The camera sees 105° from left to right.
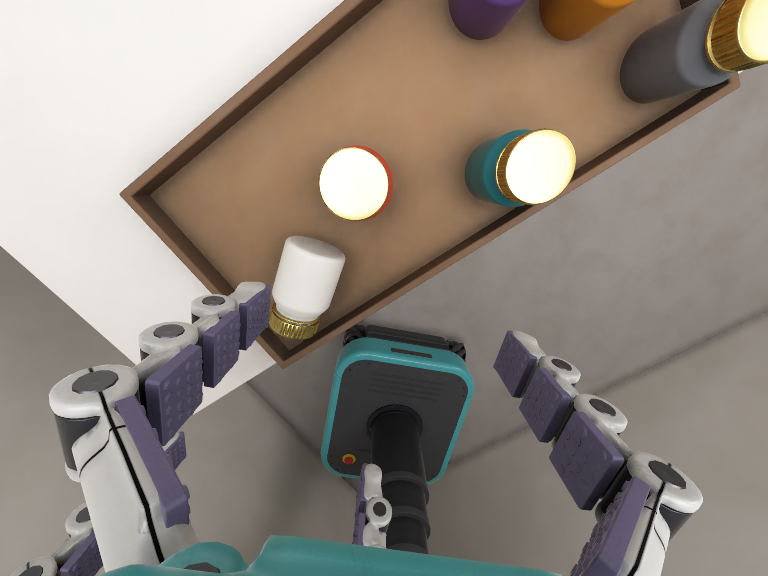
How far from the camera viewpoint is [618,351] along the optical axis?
48.35 inches

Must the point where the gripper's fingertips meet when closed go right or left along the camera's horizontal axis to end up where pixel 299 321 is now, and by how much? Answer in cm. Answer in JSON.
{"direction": "left", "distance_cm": 8.1}

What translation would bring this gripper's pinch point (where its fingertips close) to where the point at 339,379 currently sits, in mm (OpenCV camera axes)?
(-146, 277, 817)

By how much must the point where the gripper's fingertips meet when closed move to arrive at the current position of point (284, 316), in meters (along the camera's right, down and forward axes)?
(-0.094, 0.007, 0.127)

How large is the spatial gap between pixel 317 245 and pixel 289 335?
8.8cm

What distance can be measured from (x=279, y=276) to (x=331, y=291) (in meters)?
0.048

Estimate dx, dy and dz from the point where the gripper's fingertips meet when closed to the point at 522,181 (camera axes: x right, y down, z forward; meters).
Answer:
(0.092, -0.091, 0.052)

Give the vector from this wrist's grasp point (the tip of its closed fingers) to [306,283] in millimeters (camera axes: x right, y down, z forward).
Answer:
(-69, -23, 108)

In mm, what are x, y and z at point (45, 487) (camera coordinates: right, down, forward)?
(-699, 412, 614)

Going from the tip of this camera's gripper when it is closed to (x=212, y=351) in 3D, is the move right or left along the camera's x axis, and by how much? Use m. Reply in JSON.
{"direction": "left", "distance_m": 0.058}

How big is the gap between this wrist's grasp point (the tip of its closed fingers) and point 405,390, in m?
0.895

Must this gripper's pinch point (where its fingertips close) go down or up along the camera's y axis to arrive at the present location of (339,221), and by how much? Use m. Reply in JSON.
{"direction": "up", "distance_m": 0.085}

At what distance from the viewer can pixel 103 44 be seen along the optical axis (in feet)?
0.810

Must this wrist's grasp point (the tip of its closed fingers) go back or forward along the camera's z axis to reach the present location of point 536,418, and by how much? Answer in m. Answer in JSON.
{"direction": "back", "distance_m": 0.034}

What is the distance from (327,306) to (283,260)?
5.9 centimetres

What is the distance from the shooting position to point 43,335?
74.8 centimetres

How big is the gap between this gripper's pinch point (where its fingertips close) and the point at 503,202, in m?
0.153

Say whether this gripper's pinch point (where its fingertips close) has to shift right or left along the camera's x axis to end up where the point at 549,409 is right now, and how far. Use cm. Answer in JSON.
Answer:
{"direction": "right", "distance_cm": 5.9}

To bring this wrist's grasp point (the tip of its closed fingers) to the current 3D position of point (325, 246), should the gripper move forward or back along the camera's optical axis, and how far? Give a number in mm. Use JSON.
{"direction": "forward", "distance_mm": 133}

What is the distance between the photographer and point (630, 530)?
0.205ft
